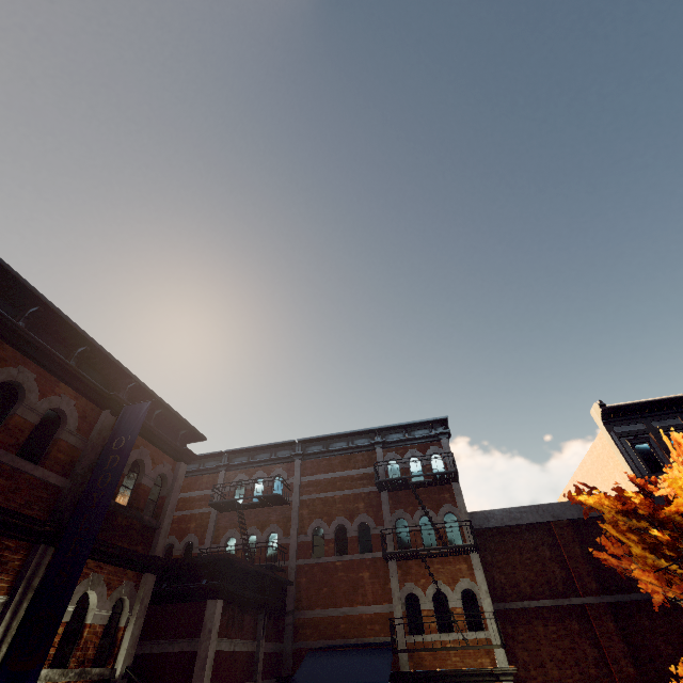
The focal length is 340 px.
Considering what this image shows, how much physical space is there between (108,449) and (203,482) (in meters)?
11.0

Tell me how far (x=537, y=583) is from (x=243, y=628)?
440 inches

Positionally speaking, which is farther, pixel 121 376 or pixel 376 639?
pixel 376 639

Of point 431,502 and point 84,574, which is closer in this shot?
point 84,574

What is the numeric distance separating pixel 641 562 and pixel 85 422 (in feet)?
43.3

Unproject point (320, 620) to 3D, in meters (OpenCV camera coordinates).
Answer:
(-0.75, 10.10, 12.36)

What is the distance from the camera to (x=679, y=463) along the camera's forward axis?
775 cm

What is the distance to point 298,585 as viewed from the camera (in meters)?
13.3

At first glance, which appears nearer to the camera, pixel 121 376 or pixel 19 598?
pixel 19 598

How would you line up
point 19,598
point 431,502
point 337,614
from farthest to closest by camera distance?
point 431,502
point 337,614
point 19,598

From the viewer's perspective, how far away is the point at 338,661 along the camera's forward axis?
11008 millimetres

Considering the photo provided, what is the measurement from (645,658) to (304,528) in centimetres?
1250

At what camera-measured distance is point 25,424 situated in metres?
6.43

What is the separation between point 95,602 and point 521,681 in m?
13.9

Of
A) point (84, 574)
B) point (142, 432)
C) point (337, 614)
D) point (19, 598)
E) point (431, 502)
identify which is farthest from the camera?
point (431, 502)

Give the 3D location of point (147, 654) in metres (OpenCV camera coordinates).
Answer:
(-4.97, 8.04, 8.77)

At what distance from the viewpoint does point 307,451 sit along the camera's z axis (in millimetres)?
16703

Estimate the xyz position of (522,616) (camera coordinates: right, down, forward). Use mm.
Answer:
(6853, 10411, 12938)

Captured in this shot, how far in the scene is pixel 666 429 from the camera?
54.9ft

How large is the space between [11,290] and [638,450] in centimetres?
2390

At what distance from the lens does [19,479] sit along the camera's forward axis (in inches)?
243

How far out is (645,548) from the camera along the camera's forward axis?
7.70m

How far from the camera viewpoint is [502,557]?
46.8ft
